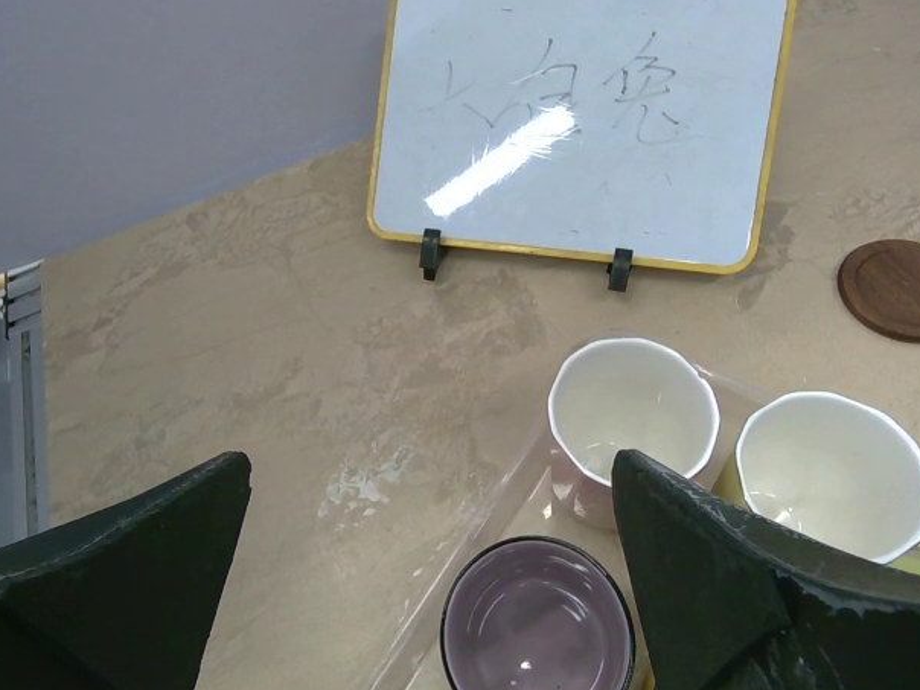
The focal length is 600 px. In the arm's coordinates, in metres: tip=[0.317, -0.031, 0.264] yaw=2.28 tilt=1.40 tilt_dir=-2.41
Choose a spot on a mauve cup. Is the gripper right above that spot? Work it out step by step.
Mauve cup: pixel (536, 626)
Where the gripper would land: (493, 602)
Error right in the picture ≈ 0.020 m
Error up in the picture ≈ -0.011 m
Picture right, in the arm's axes = (cos(yaw), sin(yaw)) = (cos(2.28), sin(2.28)) = (-0.651, 0.759)
Picture up, in the arm's axes = (-sin(yaw), cos(yaw)) = (-0.759, -0.651)
Move = error right · picture right + error up · picture up = 0.020 · (-0.651, 0.759) + (-0.011) · (-0.759, -0.651) = (-0.005, 0.022) m
Goal = tip + move = (0.317, -0.031) + (-0.005, 0.022) = (0.312, -0.009) m
Length of the move = √((-0.005)² + 0.022²) = 0.023 m
Lined up (within 0.02 m)? 0.023 ≥ 0.02, so no
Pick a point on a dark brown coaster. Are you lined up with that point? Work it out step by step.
Dark brown coaster: pixel (888, 281)
Where the gripper would land: (493, 602)
Error right in the picture ≈ 0.294 m
Error up in the picture ≈ 0.223 m
Picture right, in the arm's axes = (cos(yaw), sin(yaw)) = (cos(2.28), sin(2.28)) = (-0.651, 0.759)
Picture up, in the arm's axes = (-sin(yaw), cos(yaw)) = (-0.759, -0.651)
Move = error right · picture right + error up · picture up = 0.294 · (-0.651, 0.759) + 0.223 · (-0.759, -0.651) = (-0.361, 0.078) m
Goal = tip + move = (0.317, -0.031) + (-0.361, 0.078) = (-0.044, 0.047) m
Length of the move = √((-0.361)² + 0.078²) = 0.369 m
Lined up (within 0.02 m)? 0.369 ≥ 0.02, so no
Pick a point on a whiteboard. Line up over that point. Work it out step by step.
Whiteboard: pixel (581, 125)
Where the gripper would land: (493, 602)
Error right in the picture ≈ 0.080 m
Error up in the picture ≈ 0.333 m
Picture right, in the arm's axes = (cos(yaw), sin(yaw)) = (cos(2.28), sin(2.28)) = (-0.651, 0.759)
Picture up, in the arm's axes = (-sin(yaw), cos(yaw)) = (-0.759, -0.651)
Move = error right · picture right + error up · picture up = 0.080 · (-0.651, 0.759) + 0.333 · (-0.759, -0.651) = (-0.305, -0.156) m
Goal = tip + move = (0.317, -0.031) + (-0.305, -0.156) = (0.012, -0.187) m
Length of the move = √((-0.305)² + (-0.156)²) = 0.343 m
Lined up before the move (within 0.02 m)? 0.343 ≥ 0.02, so no
